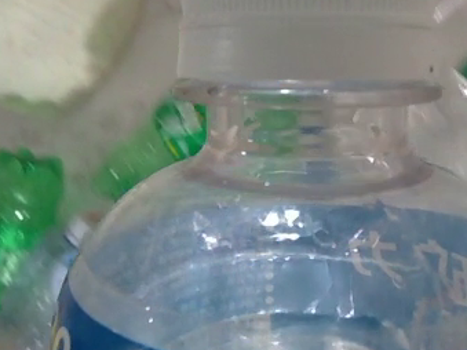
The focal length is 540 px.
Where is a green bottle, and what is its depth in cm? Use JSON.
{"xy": [21, 183], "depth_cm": 40.7}
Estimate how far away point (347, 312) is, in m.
0.065
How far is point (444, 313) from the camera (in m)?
0.066
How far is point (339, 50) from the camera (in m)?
0.074
